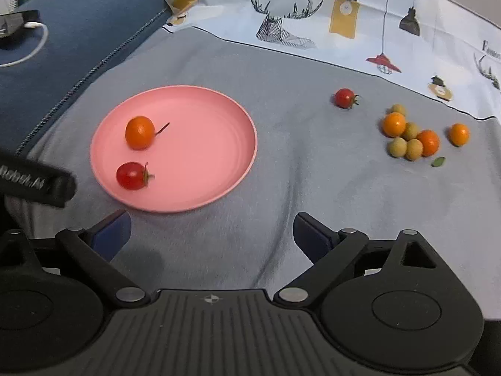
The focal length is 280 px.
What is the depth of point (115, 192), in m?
0.288
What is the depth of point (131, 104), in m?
0.371
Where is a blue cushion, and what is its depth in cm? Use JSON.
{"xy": [67, 23], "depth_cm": 34.5}
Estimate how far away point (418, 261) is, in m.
0.069
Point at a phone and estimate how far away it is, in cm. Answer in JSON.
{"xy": [8, 25], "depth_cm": 27.1}
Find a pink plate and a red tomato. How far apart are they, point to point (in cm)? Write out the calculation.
Pink plate: at (208, 131), depth ≈ 35.7 cm
Red tomato: at (131, 176), depth ≈ 28.7 cm
Difference in the image plane ≈ 9.6 cm
Depth difference = 35.7 − 28.7 = 7.0 cm
Straight-line distance = √(difference in the image plane² + depth difference²) = √(9.6² + 7.0²) = 11.9 cm
